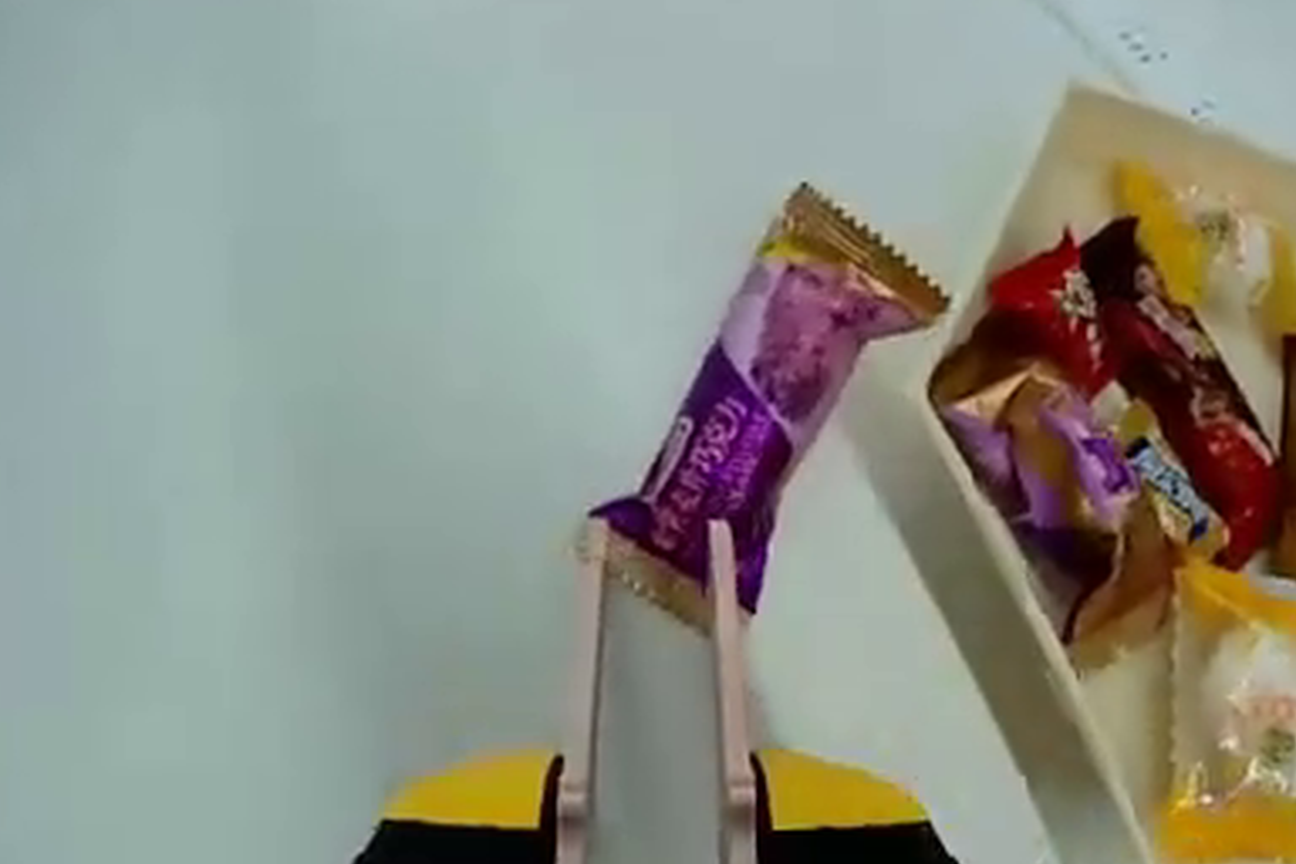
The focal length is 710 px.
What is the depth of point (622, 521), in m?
0.140
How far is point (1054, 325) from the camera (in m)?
0.136
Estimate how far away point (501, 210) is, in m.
0.178
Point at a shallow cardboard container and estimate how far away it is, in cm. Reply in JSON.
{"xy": [1088, 734], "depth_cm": 10.5}
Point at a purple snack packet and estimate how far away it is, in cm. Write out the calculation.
Location: (831, 288)
Opposite edges: (648, 595), (876, 237)
Apparent size = √((876 − 648)² + (595 − 237)²) = 424 px
True size ≈ 8.2 cm
Distance from the camera = focal length × true size / apparent size = 710 × 8.2 / 424 = 13.7 cm
